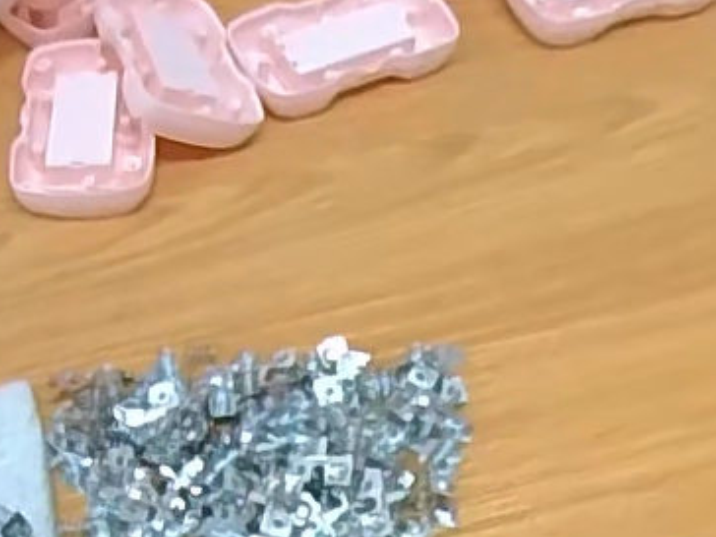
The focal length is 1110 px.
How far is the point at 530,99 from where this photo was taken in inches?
18.56

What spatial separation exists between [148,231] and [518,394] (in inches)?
5.87

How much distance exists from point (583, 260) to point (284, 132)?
12.6 centimetres

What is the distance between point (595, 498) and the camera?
354mm

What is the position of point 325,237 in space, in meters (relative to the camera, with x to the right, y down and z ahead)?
(-0.013, -0.012, 0.423)

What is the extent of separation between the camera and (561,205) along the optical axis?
43.5 centimetres

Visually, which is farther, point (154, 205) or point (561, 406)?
point (154, 205)

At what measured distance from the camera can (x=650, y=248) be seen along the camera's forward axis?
421 millimetres

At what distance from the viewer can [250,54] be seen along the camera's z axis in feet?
1.540

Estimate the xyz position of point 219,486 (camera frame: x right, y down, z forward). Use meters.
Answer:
(-0.042, 0.066, 0.331)

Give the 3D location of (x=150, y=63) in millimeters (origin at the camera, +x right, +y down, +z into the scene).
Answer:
(-80, -79, 433)

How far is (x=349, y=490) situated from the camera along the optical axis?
0.328m

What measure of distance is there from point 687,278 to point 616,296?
1.02 inches

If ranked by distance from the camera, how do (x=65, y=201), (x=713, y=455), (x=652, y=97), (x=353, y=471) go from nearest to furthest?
1. (x=353, y=471)
2. (x=713, y=455)
3. (x=65, y=201)
4. (x=652, y=97)

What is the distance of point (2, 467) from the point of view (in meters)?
0.336

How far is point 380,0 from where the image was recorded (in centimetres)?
49.7

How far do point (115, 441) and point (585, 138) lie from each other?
223mm

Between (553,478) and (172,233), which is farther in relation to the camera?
(172,233)

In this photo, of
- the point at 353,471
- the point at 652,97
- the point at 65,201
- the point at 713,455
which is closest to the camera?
the point at 353,471

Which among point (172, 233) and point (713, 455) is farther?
point (172, 233)

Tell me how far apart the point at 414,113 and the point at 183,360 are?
0.512ft

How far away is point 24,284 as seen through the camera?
40.1cm

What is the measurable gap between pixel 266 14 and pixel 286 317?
0.507 feet
